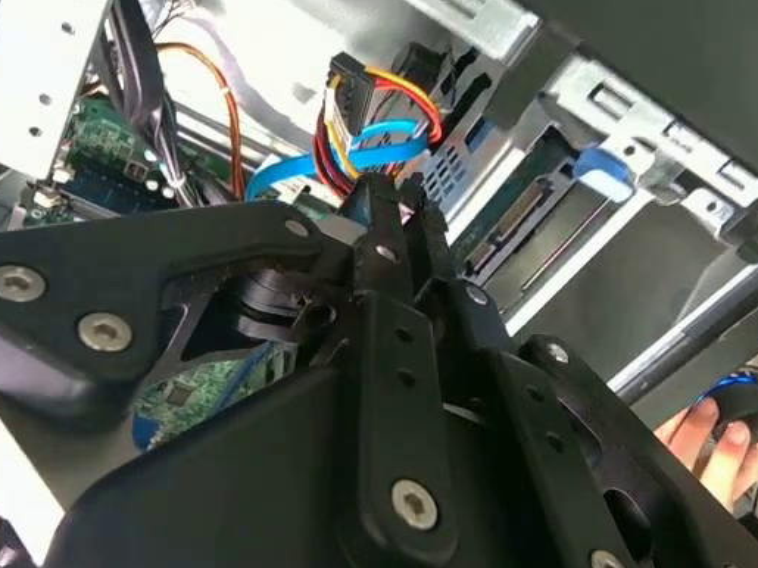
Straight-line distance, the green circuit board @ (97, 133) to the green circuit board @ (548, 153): 9.2in.
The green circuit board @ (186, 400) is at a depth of 16.7in.
